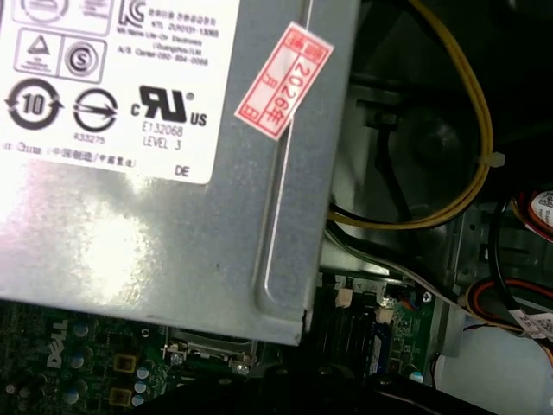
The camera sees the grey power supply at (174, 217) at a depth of 4.6 centimetres.
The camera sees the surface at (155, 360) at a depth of 18.6 centimetres.
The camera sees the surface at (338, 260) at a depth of 19.8 centimetres.
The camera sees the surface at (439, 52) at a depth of 15.3 centimetres.
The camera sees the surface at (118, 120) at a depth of 4.6 centimetres.
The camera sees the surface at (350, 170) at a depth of 20.0 centimetres.
